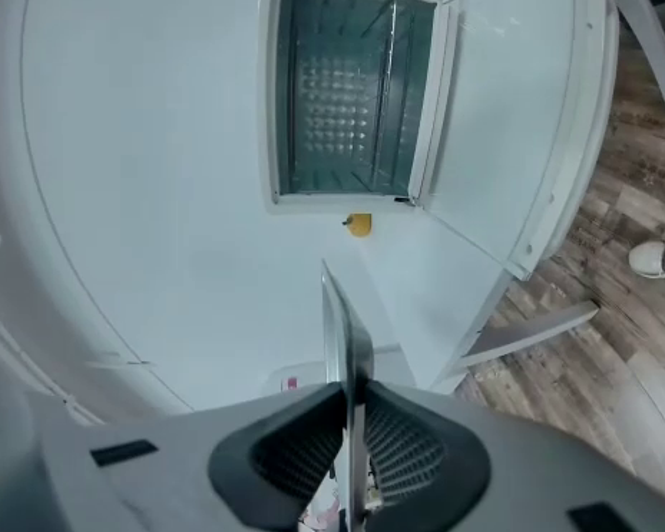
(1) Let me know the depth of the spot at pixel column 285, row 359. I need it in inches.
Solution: 48.8in
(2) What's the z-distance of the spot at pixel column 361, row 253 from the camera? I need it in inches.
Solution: 32.1in
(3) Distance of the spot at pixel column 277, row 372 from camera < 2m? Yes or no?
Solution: yes
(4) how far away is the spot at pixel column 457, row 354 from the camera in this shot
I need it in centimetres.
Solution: 29.3cm
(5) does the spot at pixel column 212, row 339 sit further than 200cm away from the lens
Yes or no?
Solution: no
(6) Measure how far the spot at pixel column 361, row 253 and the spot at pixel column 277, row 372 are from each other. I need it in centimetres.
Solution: 97.7cm
